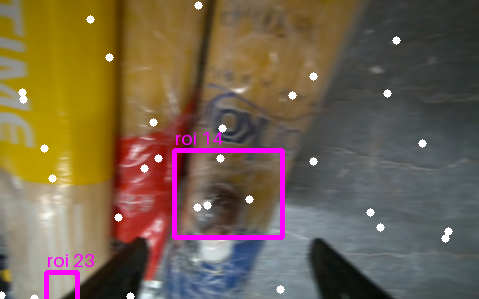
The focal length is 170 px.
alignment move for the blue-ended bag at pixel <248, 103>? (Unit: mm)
10 to the right, 70 up

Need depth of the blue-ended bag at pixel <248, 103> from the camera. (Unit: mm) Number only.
80

